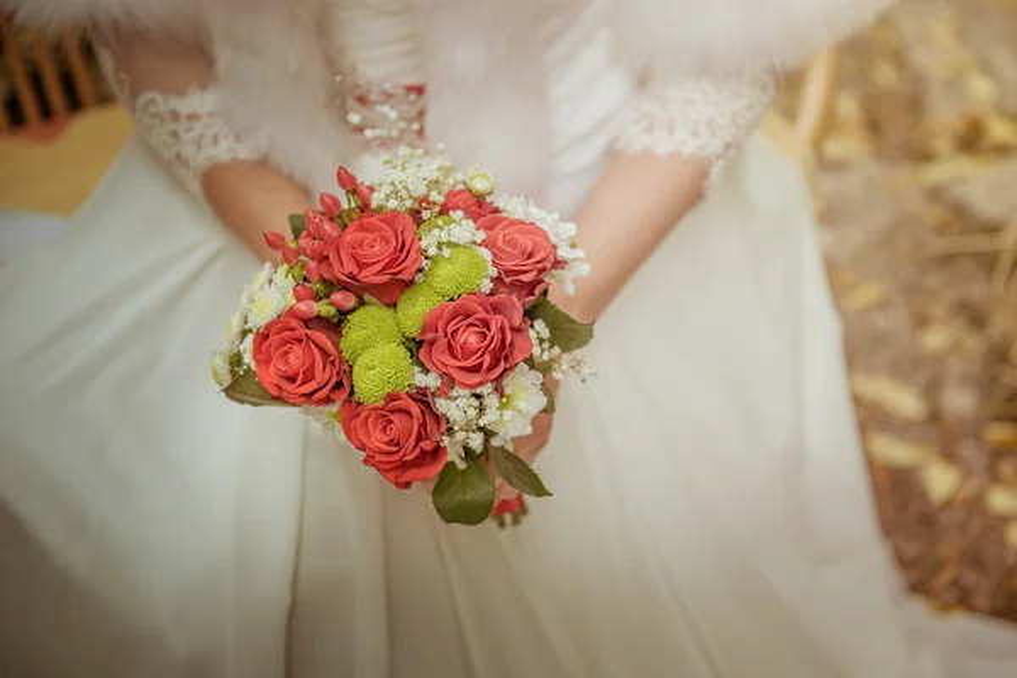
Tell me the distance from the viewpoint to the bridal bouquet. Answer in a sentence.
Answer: The image puts the bridal bouquet at a depth of 85.8 centimeters.
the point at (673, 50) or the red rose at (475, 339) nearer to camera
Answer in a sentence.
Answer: Between the point at (673, 50) and the red rose at (475, 339), the one closer to the camera is the red rose at (475, 339).
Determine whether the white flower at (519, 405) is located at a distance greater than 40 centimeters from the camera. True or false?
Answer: True
